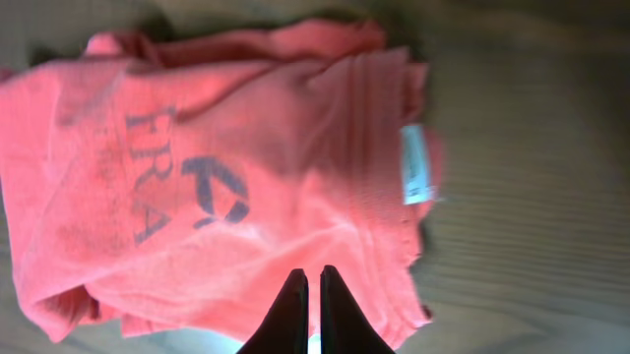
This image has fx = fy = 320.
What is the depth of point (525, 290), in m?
0.210
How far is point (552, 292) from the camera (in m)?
0.209
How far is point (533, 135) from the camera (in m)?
0.189
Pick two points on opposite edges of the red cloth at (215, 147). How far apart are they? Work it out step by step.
Actual size ≈ 16.3 cm
Opposite edges: (215, 35), (215, 329)
Size in pixels = 329 - 35 = 294 px
